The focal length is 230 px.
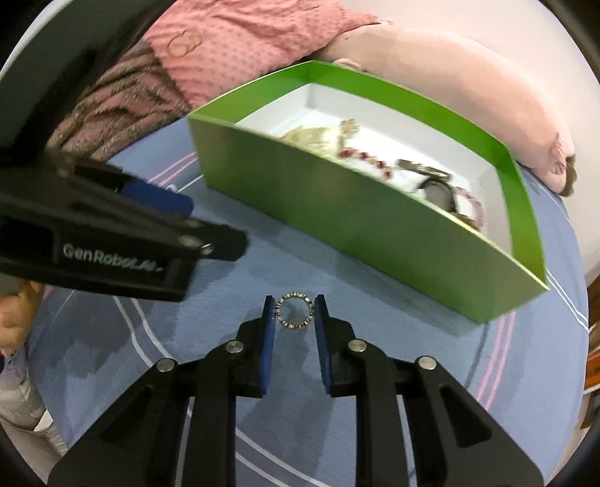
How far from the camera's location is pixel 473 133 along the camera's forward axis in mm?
178

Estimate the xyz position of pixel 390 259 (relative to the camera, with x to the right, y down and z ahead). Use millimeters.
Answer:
(62, 9, 142)

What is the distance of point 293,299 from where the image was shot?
0.472 feet

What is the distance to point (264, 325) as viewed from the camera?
93 millimetres

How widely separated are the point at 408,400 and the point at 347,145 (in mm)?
242

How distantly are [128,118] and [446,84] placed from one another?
53.4 cm

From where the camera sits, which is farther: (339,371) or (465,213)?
(465,213)

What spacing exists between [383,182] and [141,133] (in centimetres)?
30.9

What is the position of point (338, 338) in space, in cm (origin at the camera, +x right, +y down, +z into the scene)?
(1.7, 3.7, 8.5)

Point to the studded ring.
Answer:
[293, 311]

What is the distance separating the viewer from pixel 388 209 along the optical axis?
0.374 feet

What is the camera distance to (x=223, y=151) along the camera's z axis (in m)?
0.145

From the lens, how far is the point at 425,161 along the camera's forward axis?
0.765ft

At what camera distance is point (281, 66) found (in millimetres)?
368

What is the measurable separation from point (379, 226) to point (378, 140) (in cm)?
17.5

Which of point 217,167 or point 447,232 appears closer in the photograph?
point 447,232

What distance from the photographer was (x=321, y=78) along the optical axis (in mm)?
230

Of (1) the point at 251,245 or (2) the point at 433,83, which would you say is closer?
(1) the point at 251,245
